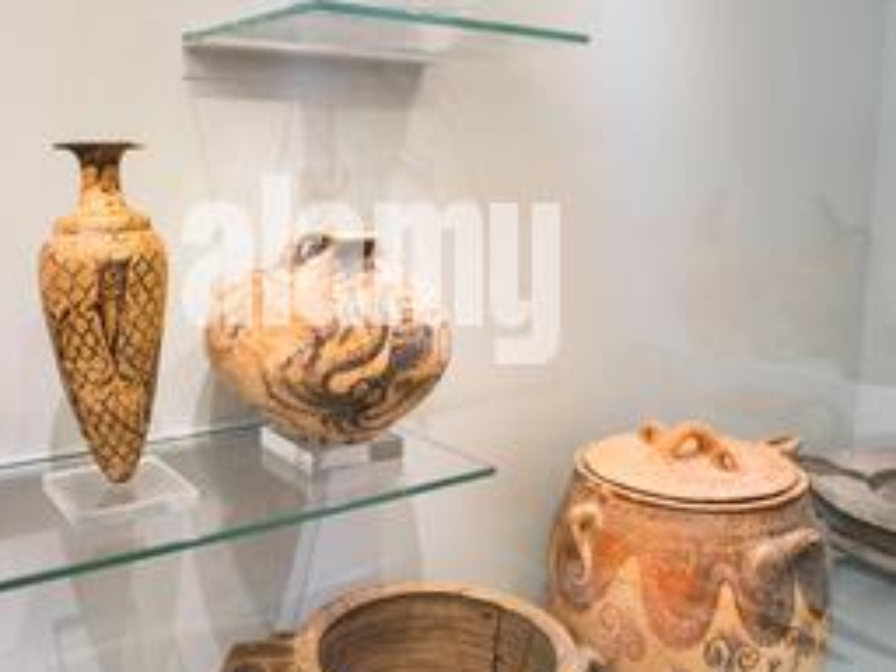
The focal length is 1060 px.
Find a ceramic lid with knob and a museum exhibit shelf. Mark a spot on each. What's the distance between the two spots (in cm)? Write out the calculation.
Ceramic lid with knob: at (694, 467), depth ≈ 123.3 cm
Museum exhibit shelf: at (365, 33), depth ≈ 114.0 cm
Gap across the image ≈ 61.3 cm
Depth gap = 123.3 − 114.0 = 9.3 cm
Total distance = √(gap across the image² + depth gap²) = √(61.3² + 9.3²) = 62.0 cm
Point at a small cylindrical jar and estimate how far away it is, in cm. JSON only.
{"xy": [694, 624], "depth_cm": 115.5}
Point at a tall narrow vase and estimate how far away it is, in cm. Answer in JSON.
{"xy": [106, 309], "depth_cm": 92.0}
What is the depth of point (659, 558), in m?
1.169
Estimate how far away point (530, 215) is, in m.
1.422
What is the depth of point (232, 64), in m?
1.141
